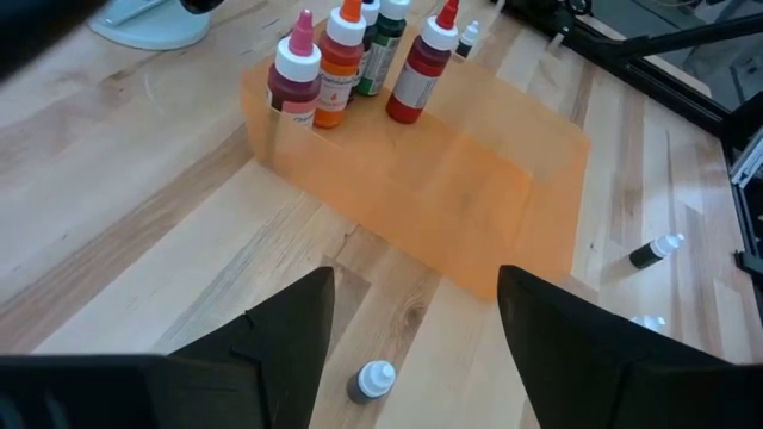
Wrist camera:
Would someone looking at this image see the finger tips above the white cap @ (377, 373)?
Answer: Yep.
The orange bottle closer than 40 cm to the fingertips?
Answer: Yep.
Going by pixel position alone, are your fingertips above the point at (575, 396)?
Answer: Yep.
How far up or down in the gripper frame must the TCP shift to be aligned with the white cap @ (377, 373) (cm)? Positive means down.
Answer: +9.0
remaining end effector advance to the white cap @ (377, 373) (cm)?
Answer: 6.6
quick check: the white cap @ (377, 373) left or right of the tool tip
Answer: left
